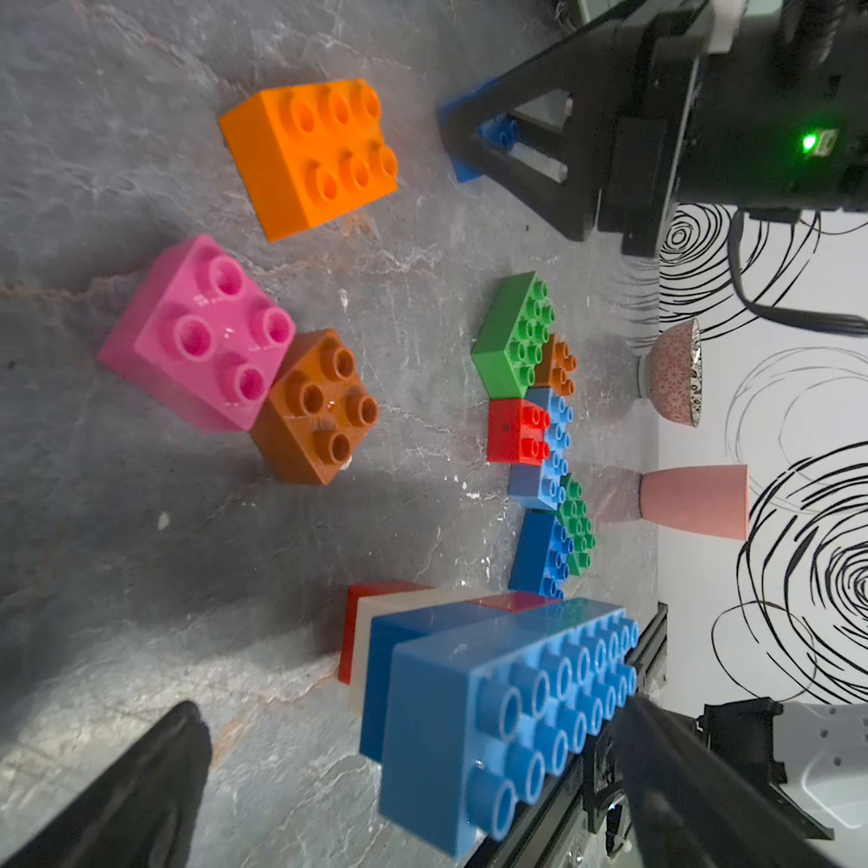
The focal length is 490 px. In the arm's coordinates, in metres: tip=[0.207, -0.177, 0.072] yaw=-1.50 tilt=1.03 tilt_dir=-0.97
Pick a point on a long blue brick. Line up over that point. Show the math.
Long blue brick: pixel (503, 712)
Where the gripper would land: (409, 714)
Gap right in the picture ≈ 0.007 m
Gap up in the picture ≈ 0.002 m
Picture right, in the arm's axes = (cos(yaw), sin(yaw)) = (cos(-1.50), sin(-1.50)) = (0.071, -0.997)
Picture up, in the arm's axes = (-sin(yaw), cos(yaw)) = (0.997, 0.071)
Move = gap right × picture right + gap up × picture up = 0.007 × (0.071, -0.997) + 0.002 × (0.997, 0.071) = (0.002, -0.007) m
Goal = tip + move = (0.207, -0.177) + (0.002, -0.007) = (0.209, -0.184) m
Length of the move = √(0.002² + (-0.007)²) = 0.007 m
Lined up already (within 0.02 m)? 0.007 < 0.02, so yes
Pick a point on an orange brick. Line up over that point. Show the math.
Orange brick: pixel (314, 155)
Where the gripper would land: (409, 714)
Gap right in the picture ≈ 0.022 m (measured parallel to the ground, though from here the point appears left of the landing spot)
Gap up in the picture ≈ 0.125 m
Picture right, in the arm's axes = (cos(yaw), sin(yaw)) = (cos(-1.50), sin(-1.50)) = (0.071, -0.997)
Picture up, in the arm's axes = (-sin(yaw), cos(yaw)) = (0.997, 0.071)
Move = gap right × picture right + gap up × picture up = 0.022 × (0.071, -0.997) + 0.125 × (0.997, 0.071) = (0.126, -0.013) m
Goal = tip + move = (0.207, -0.177) + (0.126, -0.013) = (0.333, -0.190) m
Length of the move = √(0.126² + (-0.013)²) = 0.127 m
Lined up already (within 0.02 m)? 0.127 ≥ 0.02, so no
